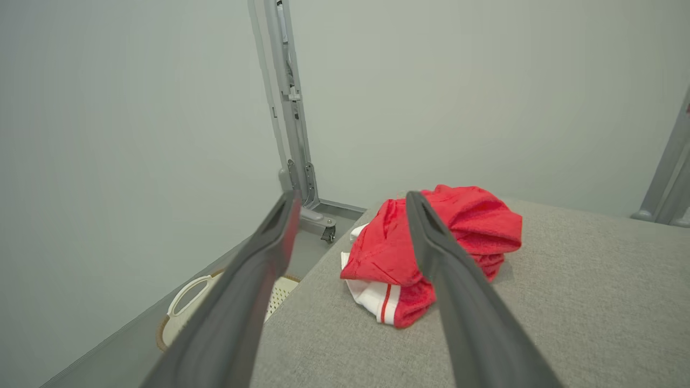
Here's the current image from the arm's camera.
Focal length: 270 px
how far away is pixel (518, 37) from the camera in this shot
Roughly 56.2 centimeters from the viewpoint.

What is the direct line distance between pixel (612, 257) and pixel (518, 37)?
Best guess: 49.8 centimeters.

Estimate how far pixel (505, 64) lies from pixel (563, 276) in the physical scene.
Close to 51.3 centimeters.

Depth to pixel (94, 276), please.
It's 54.0 centimeters away.

Estimate depth: pixel (505, 64).
That's 59.5 centimeters.

Which has more distance from the camera: pixel (612, 257) or pixel (98, 244)?
Pixel (98, 244) is more distant.

What's the depth of pixel (359, 238) in this frame?
Depth: 35.4 centimeters.

How far is pixel (563, 276) from me, looking through this camera?
It's 27.1 centimeters away.

